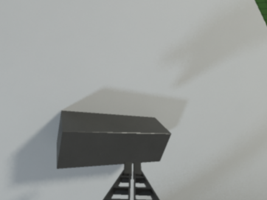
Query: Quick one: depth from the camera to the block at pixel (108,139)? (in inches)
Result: Its depth is about 7.6 inches.
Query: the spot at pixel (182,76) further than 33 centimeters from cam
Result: No.
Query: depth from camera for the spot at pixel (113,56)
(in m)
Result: 0.207 meters.
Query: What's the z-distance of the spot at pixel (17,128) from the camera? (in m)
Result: It's about 0.195 meters away.
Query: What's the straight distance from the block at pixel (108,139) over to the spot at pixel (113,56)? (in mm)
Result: It comes to 101 millimeters.
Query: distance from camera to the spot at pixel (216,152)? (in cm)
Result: 39.6 centimeters or so.
